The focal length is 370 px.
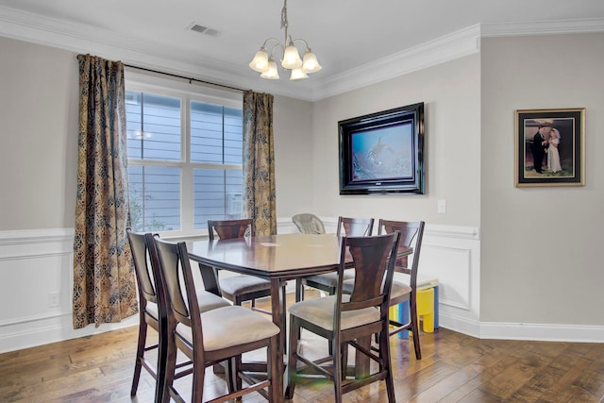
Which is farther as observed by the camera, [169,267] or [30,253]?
[30,253]

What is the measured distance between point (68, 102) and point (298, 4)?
2.06 m

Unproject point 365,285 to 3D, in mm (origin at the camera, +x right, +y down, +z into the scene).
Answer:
(321, 423, 1866)

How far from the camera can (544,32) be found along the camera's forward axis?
3039mm

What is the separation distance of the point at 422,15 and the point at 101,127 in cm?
281

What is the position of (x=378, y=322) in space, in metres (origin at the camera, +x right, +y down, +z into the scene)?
(0.42, 0.66, 2.03)

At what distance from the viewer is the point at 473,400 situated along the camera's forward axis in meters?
2.16

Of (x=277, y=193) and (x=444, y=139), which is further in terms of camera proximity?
(x=277, y=193)

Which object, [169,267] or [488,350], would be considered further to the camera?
[488,350]

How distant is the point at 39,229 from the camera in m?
2.98

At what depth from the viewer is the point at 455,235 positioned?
3.31 m

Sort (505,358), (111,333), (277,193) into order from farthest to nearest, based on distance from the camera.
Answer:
1. (277,193)
2. (111,333)
3. (505,358)

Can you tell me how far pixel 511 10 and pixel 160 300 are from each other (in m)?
3.19

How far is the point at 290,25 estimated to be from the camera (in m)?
3.10

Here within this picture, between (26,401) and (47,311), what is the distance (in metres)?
1.02

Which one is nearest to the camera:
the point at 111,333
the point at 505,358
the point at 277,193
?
the point at 505,358

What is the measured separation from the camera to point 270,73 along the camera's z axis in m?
2.50

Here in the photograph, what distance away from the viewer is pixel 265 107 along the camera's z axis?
4262mm

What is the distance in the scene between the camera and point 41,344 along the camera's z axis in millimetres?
2971

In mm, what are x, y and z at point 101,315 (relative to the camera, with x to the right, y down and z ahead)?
(-1698, 967, 3141)

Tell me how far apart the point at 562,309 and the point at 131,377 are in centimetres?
332

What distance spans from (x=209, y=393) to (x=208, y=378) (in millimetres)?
175

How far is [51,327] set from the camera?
3029 mm
